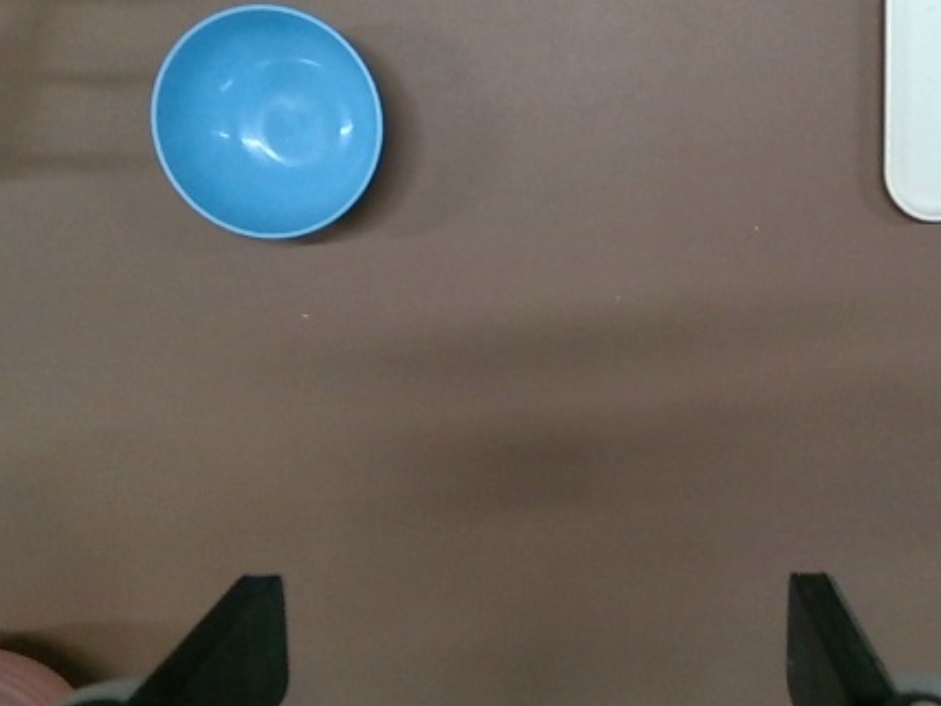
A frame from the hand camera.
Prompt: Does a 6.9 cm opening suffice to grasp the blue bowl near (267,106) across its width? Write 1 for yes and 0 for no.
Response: 0

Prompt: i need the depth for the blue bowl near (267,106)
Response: The blue bowl near (267,106) sits about 52.9 cm away.

